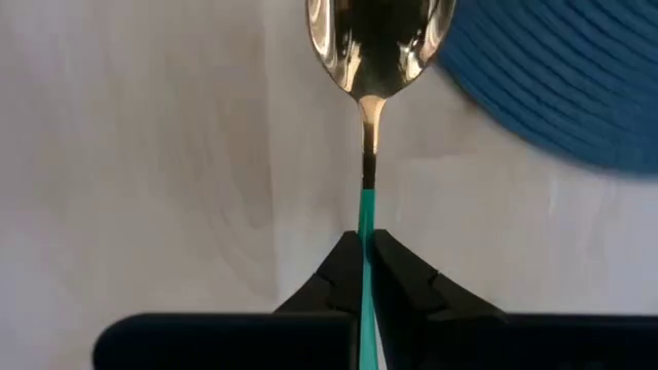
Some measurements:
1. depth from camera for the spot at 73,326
roughly 12.8 centimetres
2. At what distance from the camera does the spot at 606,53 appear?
roughly 11.8 centimetres
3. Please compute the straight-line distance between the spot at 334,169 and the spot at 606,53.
roughly 10.5 centimetres
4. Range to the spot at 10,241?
roughly 11.3 centimetres
